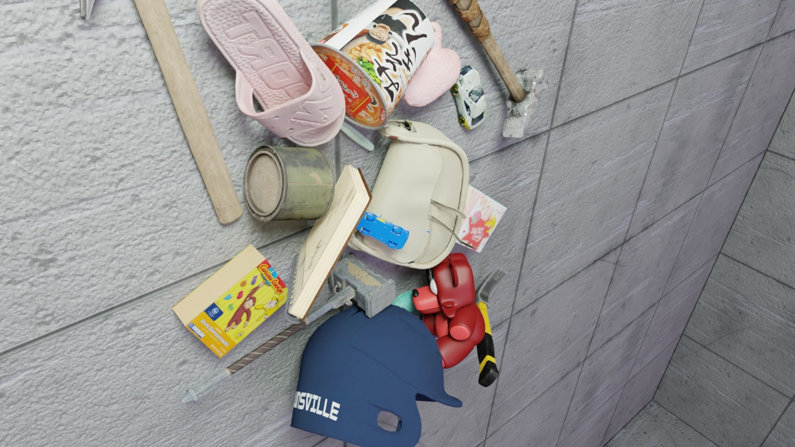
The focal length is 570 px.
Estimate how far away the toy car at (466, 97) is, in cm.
88.4
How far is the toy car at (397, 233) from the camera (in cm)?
81.3
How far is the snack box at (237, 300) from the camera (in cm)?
75.5
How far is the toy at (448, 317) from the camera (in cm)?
98.7
